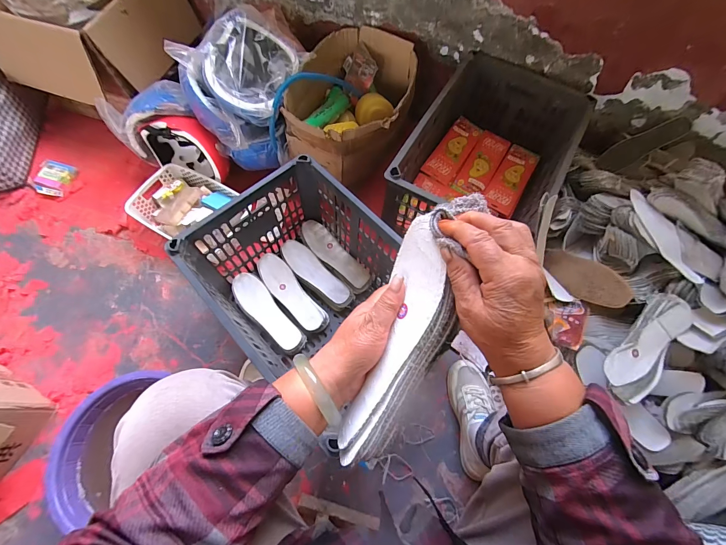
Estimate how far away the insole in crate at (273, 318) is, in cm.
80.7
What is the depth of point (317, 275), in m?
0.835
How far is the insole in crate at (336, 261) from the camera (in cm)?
85.3
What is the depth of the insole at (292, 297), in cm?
81.9
